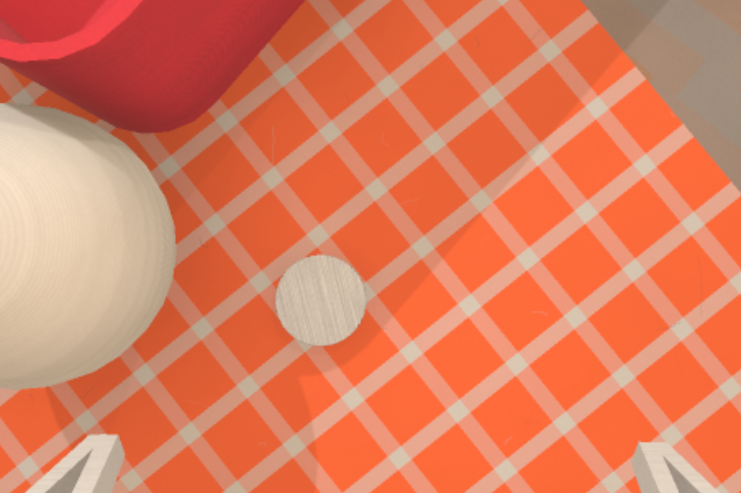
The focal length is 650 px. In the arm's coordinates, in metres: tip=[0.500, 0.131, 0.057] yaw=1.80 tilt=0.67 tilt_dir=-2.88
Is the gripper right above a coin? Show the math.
Coin: pixel (320, 300)
Spot straight below the gripper: (386, 373)
Error right in the image ≈ -0.020 m
Error up in the image ≈ 0.021 m
Image right, in the arm's axes = (cos(yaw), sin(yaw)) = (cos(1.80), sin(1.80)) = (-0.227, 0.974)
Image up, in the arm's axes = (-sin(yaw), cos(yaw)) = (-0.974, -0.227)
Move = error right * image right + error up * image up = -0.020 * (-0.227, 0.974) + 0.021 * (-0.974, -0.227) = (-0.016, -0.024) m
New position = tip + move = (0.500, 0.131) + (-0.016, -0.024) = (0.484, 0.107) m
Distance to move = sqrt((-0.016)^2 + (-0.024)^2) = 0.029 m
Lined up (within 0.02 m)? 0.029 >= 0.02, so no
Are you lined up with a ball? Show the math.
Ball: pixel (56, 246)
Spot straight below the gripper: (386, 373)
Error right in the image ≈ -0.065 m
Error up in the image ≈ 0.033 m
Image right, in the arm's axes = (cos(yaw), sin(yaw)) = (cos(1.80), sin(1.80)) = (-0.227, 0.974)
Image up, in the arm's axes = (-sin(yaw), cos(yaw)) = (-0.974, -0.227)
Move = error right * image right + error up * image up = -0.065 * (-0.227, 0.974) + 0.033 * (-0.974, -0.227) = (-0.017, -0.071) m
New position = tip + move = (0.500, 0.131) + (-0.017, -0.071) = (0.483, 0.060) m
Distance to move = sqrt((-0.017)^2 + (-0.071)^2) = 0.073 m
Lined up (within 0.02 m)? 0.073 >= 0.02, so no
